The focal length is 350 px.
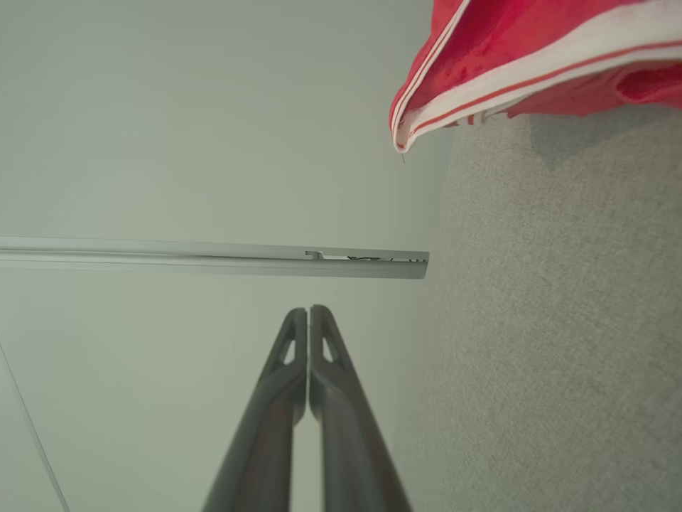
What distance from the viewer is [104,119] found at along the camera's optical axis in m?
0.605

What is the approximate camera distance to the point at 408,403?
0.428 metres

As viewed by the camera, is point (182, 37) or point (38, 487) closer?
point (182, 37)

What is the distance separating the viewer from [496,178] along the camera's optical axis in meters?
0.277

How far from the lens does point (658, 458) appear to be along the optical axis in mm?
136

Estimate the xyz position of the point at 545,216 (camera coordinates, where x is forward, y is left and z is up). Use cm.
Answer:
(21.7, -11.7, 2.2)

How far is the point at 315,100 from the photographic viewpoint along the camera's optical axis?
0.636m

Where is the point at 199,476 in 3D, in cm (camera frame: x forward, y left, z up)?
(92.5, 40.7, -63.4)

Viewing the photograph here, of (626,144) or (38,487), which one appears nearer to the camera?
(626,144)

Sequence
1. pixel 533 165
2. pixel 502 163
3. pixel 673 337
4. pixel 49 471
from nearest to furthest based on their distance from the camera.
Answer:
1. pixel 673 337
2. pixel 533 165
3. pixel 502 163
4. pixel 49 471

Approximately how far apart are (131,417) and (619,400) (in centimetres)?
101.3

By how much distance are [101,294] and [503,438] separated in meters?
0.790

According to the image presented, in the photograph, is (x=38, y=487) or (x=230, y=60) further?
(x=38, y=487)

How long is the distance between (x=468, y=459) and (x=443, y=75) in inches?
10.33

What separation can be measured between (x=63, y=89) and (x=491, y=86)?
722mm

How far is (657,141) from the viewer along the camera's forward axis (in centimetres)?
15.4

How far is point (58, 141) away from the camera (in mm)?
606

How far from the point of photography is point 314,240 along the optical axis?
727 millimetres

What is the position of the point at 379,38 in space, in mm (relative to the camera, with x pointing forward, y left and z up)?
(614, -61, 357)

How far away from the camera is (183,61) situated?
0.592m

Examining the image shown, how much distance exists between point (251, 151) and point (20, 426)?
95.3cm

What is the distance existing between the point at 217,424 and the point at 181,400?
11.6cm

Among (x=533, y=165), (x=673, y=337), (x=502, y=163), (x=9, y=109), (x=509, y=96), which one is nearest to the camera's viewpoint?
(x=673, y=337)
